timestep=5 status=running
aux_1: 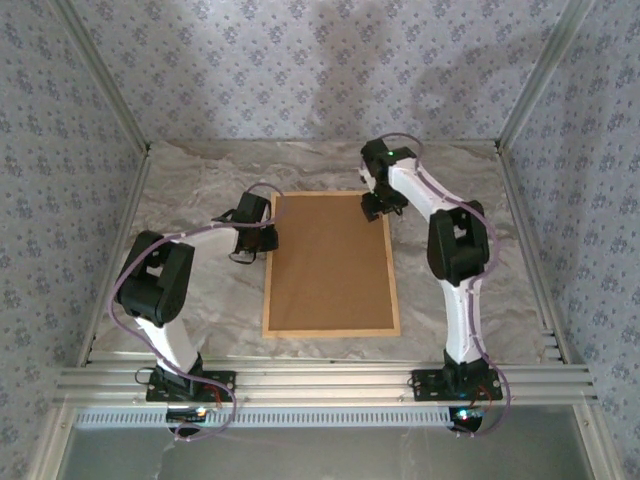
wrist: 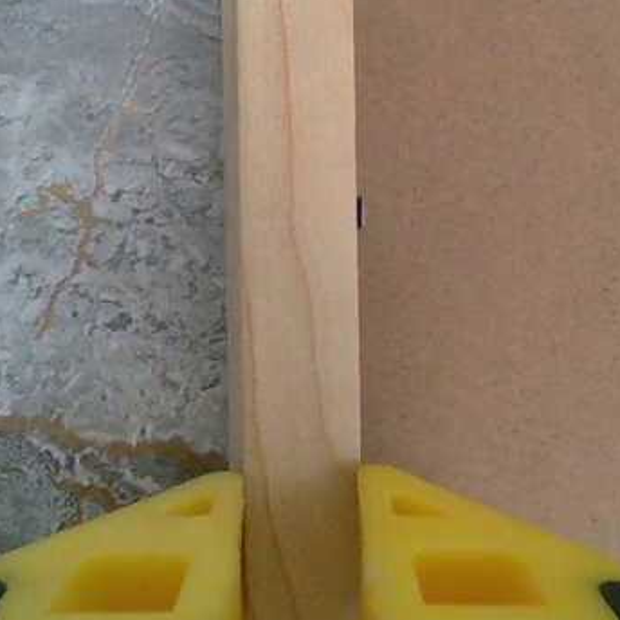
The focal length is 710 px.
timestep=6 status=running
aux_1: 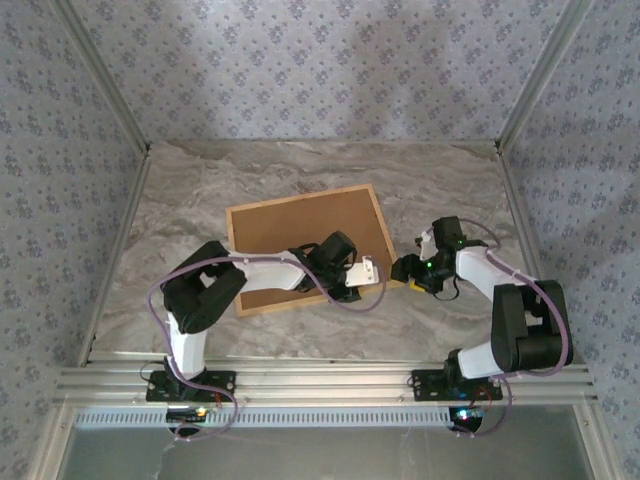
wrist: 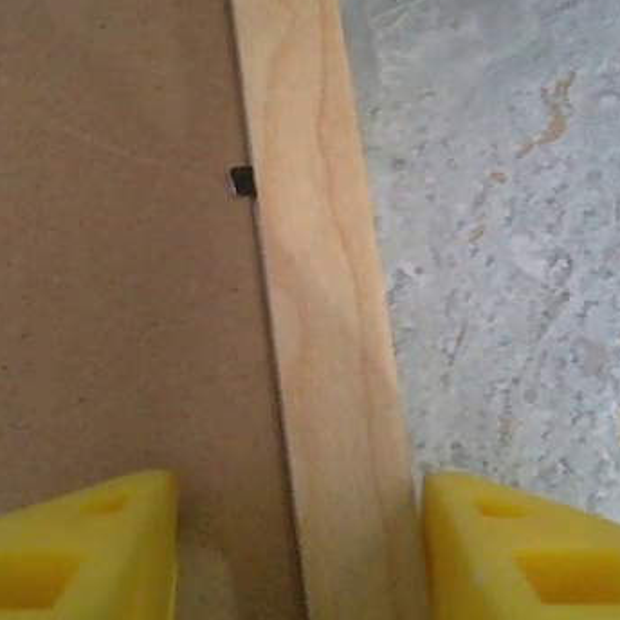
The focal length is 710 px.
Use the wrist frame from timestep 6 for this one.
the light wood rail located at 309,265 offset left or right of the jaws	0.1 centimetres right
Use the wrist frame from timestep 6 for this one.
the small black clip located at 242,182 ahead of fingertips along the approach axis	2.7 centimetres
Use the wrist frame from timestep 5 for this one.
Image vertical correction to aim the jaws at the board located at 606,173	up
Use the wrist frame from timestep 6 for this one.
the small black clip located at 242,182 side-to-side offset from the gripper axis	0.8 centimetres left
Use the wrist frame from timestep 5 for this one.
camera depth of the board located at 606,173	11.2 centimetres
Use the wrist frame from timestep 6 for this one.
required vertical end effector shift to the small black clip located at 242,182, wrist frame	3.6 centimetres up
